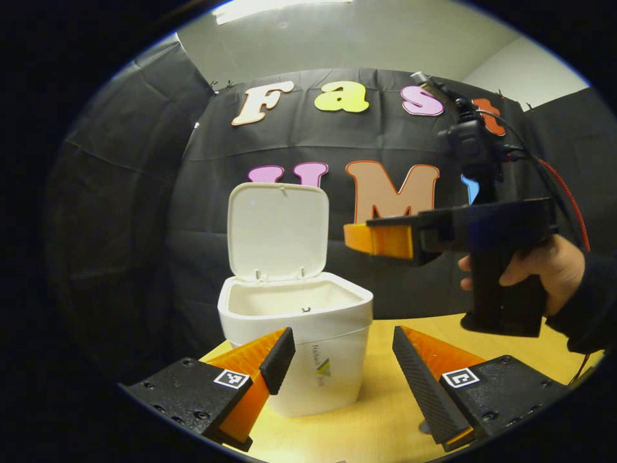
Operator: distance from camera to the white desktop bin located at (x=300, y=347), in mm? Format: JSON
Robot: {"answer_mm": 196}
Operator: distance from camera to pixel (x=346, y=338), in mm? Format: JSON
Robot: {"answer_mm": 211}
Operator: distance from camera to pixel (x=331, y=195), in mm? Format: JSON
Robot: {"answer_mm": 665}
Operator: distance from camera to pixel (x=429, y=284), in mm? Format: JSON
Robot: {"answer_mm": 603}
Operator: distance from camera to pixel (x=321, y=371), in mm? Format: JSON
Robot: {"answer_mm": 207}
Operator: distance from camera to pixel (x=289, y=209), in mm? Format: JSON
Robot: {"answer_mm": 366}
